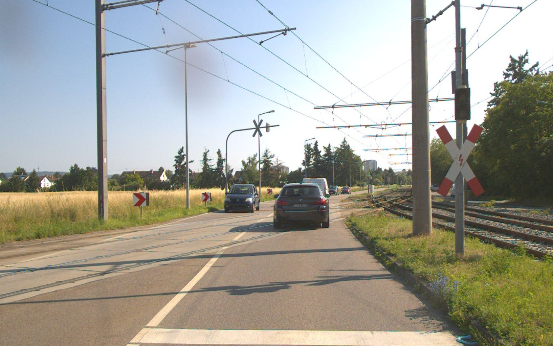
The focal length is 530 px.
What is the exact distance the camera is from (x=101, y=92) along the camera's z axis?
19.0 metres

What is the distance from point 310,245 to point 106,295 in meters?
6.28

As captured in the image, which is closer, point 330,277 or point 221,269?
point 330,277

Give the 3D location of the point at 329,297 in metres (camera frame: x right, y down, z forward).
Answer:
(0.69, 1.55, 6.86)

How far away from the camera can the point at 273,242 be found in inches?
508

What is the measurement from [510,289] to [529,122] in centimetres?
4171

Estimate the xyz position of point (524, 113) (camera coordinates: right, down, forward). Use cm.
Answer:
(2130, -488, 4498)

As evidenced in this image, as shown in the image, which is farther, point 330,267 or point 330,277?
point 330,267

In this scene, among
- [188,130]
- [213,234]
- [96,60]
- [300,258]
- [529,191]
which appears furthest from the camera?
[529,191]

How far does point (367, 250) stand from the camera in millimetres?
11744

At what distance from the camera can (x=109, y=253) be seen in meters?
11.3

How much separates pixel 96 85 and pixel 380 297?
14.8m

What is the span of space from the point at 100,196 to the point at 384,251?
1170 centimetres

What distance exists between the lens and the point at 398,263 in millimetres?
9323

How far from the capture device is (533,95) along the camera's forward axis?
43.0 m

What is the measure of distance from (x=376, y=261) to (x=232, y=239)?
4.93 metres

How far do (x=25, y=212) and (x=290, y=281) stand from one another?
11.8 m

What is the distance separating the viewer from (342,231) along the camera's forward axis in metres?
15.7

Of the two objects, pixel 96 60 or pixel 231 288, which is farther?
pixel 96 60

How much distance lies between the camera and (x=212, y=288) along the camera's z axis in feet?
24.6

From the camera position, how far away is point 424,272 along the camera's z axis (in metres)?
7.74

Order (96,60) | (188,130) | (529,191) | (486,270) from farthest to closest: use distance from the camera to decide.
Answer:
(529,191)
(188,130)
(96,60)
(486,270)

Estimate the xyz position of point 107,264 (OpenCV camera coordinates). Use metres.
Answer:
(-3.01, 1.56, 9.52)
